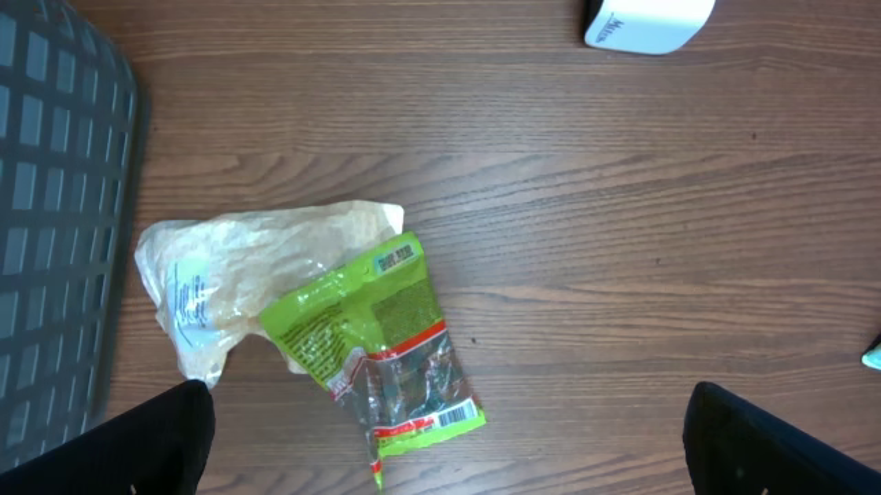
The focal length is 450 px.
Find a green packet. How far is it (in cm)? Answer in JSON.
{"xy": [355, 325], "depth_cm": 36.2}
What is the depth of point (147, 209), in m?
0.39
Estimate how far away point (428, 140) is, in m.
0.40
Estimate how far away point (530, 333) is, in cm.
41.4
